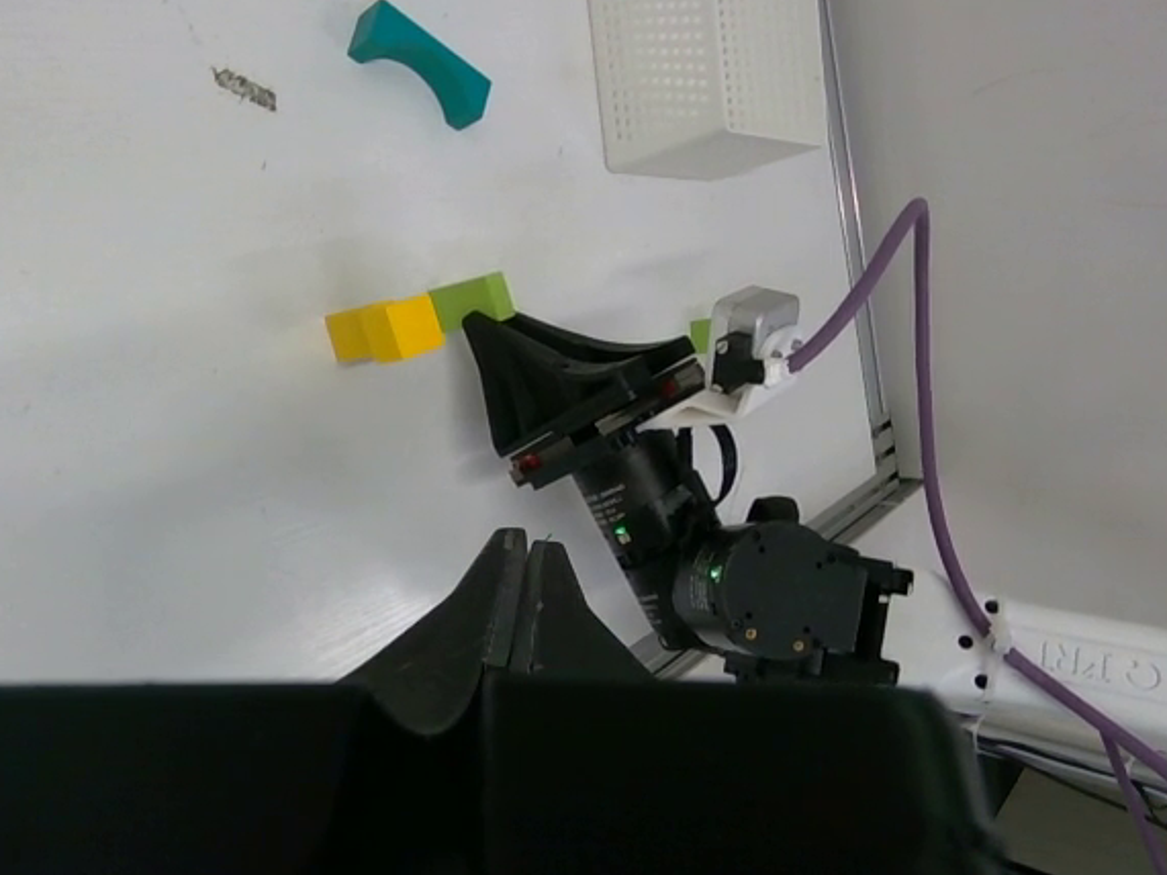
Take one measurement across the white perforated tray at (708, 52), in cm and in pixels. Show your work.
Physical size ≈ 15.4 cm
Edge pixels: (597, 72), (822, 72)
Size in pixels = 822 - 597 = 225 px
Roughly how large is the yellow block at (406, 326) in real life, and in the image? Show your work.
Physical size ≈ 3.5 cm
Edge pixels: (367, 339), (437, 316)
Size in pixels = √((437 - 367)² + (339 - 316)²) = 74 px
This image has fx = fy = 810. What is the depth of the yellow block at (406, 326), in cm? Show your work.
Distance = focal length × physical size / size in pixels = 810 × 3.5 / 74 = 38.3 cm
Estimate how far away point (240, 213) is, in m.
0.385
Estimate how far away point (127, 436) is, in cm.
35.3
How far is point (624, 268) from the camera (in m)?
0.565
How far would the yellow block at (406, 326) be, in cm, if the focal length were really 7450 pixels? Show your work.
Distance = focal length × physical size / size in pixels = 7450 × 3.5 / 74 = 352.4 cm
